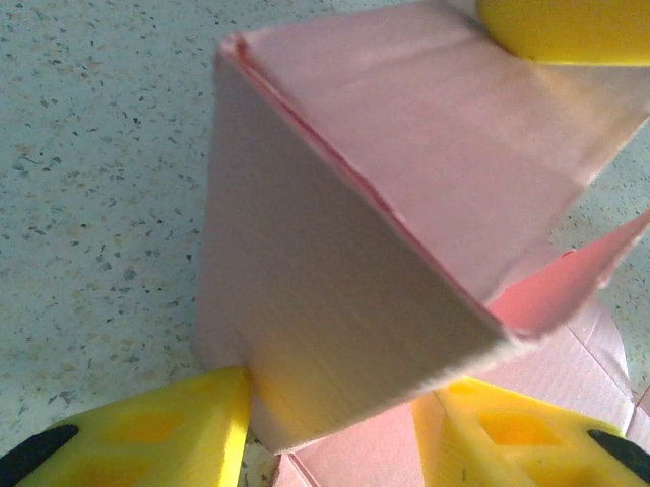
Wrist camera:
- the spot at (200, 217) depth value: 140 millimeters
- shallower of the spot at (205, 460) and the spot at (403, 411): the spot at (205, 460)
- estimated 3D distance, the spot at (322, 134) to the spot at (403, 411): 124 millimeters
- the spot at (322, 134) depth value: 43 millimeters
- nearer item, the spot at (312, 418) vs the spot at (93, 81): the spot at (312, 418)
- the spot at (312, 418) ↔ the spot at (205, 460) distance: 22 millimeters
